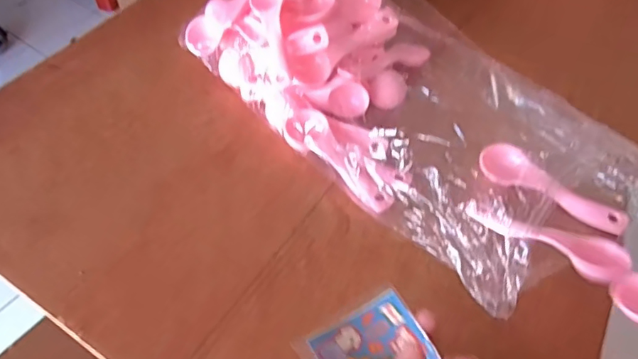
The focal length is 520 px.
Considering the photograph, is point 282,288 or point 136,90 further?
point 136,90

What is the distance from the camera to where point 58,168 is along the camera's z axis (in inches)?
17.19

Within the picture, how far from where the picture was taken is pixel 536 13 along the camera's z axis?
0.583m

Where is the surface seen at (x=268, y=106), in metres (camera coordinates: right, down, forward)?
(-0.044, -0.062, 0.443)

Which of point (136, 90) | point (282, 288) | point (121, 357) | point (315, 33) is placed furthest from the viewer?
point (136, 90)

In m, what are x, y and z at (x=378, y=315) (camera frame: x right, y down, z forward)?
(0.034, 0.079, 0.300)

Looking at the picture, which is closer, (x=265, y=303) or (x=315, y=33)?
(x=265, y=303)

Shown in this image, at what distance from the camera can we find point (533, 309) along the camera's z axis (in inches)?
13.53

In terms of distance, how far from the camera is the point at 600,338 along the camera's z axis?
32.8 cm

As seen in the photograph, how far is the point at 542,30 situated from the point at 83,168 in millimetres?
489

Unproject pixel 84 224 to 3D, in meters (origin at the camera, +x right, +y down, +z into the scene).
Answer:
(-0.179, 0.035, 0.394)

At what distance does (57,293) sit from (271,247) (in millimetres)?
150

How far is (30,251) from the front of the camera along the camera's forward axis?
0.383 m

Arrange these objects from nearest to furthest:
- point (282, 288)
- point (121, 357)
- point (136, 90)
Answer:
point (121, 357) → point (282, 288) → point (136, 90)

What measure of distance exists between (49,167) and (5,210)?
5.0cm

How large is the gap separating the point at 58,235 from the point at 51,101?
0.158 m

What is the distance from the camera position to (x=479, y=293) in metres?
0.289

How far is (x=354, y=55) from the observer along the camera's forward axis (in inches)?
18.10

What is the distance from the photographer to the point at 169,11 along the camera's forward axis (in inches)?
21.43

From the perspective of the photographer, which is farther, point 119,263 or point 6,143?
point 6,143

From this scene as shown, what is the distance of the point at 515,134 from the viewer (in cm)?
43.9

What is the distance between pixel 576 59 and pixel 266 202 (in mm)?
365

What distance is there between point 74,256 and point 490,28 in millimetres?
465
